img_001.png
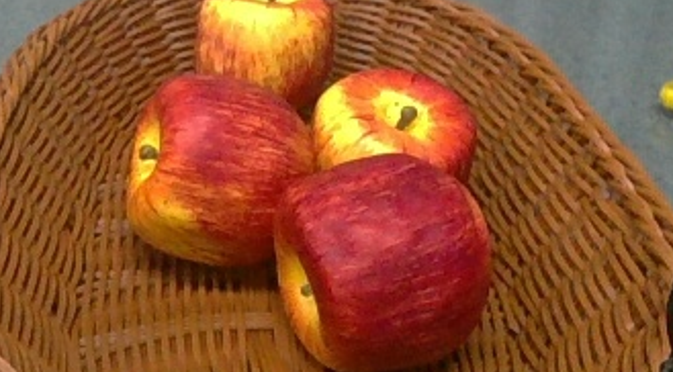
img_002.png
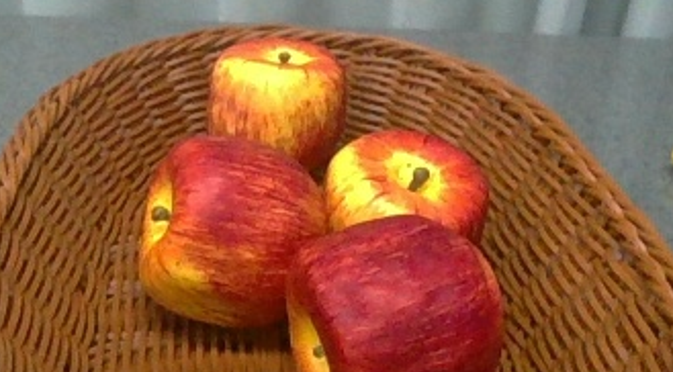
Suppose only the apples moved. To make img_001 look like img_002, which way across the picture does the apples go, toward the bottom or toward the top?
toward the bottom
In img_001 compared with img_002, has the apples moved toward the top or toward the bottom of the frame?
toward the top
